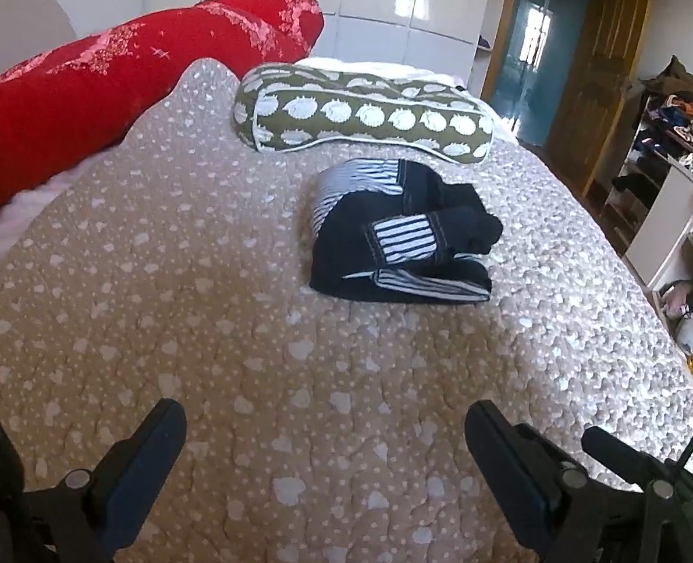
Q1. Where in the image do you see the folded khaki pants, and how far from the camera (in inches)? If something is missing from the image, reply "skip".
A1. skip

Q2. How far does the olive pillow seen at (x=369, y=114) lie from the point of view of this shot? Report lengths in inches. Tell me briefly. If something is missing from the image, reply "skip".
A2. I'd estimate 18.8 inches.

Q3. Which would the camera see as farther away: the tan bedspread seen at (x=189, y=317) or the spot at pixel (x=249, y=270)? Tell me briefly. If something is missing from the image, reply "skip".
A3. It's the spot at pixel (x=249, y=270).

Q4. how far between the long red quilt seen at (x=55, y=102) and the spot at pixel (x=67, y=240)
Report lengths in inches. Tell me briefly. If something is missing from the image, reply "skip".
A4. About 9.5 inches apart.

